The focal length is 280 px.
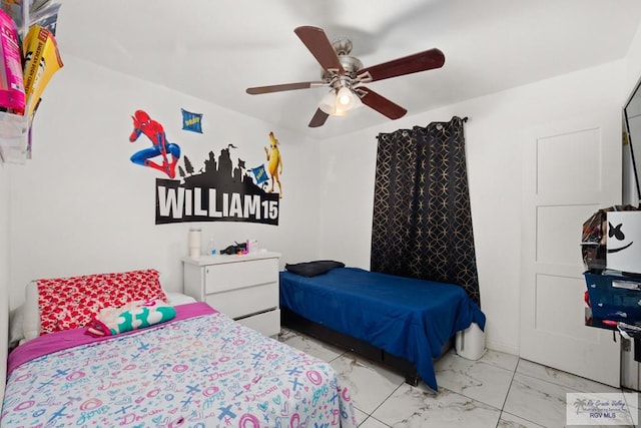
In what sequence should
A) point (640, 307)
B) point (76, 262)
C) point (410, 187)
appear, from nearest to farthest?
point (640, 307) → point (76, 262) → point (410, 187)

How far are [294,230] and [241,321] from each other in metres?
1.45

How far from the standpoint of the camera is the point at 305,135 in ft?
12.9

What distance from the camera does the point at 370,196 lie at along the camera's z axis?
3.59m

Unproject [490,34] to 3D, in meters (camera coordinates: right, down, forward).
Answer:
(1.11, -1.17, 1.84)

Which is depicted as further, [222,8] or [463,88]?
[463,88]

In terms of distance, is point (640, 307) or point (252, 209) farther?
point (252, 209)

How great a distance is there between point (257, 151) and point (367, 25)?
194 centimetres

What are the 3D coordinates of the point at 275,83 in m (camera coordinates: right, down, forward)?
(-0.39, -1.14, 2.47)

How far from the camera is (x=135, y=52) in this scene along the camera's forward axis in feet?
6.80

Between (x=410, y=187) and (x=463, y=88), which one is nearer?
(x=463, y=88)

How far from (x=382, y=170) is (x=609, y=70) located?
2005 mm

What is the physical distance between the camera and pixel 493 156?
2703 millimetres

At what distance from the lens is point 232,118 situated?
3105mm

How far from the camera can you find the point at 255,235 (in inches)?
130

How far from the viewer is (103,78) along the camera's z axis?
2250 mm

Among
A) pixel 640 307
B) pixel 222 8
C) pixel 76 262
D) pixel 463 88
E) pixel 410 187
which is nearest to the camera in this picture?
pixel 640 307

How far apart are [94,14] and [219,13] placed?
0.76 meters

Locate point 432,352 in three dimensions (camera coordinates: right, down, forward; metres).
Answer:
(0.82, 1.01, 2.07)

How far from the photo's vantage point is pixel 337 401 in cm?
123

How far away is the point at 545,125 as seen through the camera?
7.93ft

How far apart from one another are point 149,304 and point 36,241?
0.95m

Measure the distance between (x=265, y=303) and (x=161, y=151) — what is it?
5.62ft
